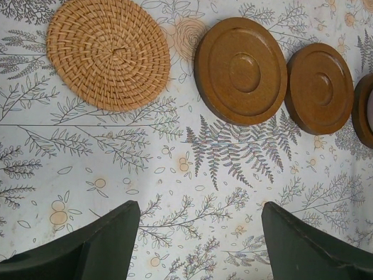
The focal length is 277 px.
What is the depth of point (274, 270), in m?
0.126
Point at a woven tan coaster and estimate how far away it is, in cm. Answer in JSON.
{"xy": [109, 51], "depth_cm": 23.0}
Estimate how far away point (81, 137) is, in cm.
22.8
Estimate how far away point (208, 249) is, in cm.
28.4
